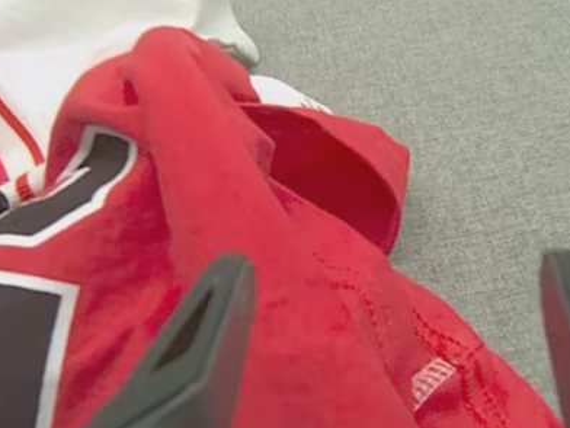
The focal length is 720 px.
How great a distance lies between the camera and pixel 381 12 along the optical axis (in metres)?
0.32

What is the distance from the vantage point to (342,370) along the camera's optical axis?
0.411 feet

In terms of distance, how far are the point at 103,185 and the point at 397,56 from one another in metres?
0.16

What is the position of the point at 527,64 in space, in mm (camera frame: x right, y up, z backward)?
(93, 57, -267)

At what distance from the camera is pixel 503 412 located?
162mm

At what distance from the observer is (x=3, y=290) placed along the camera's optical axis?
0.482 ft

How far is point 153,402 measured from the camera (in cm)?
8.2

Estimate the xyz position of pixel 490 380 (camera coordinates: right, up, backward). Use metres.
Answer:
(0.050, -0.040, -0.169)

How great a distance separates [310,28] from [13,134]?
132 mm

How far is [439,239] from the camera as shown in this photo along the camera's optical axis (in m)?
0.21

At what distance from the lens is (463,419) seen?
0.16 meters

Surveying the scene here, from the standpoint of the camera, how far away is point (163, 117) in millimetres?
157

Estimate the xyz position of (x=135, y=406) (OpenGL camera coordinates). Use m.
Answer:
(-0.016, -0.021, -0.081)

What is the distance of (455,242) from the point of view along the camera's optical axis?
207 mm
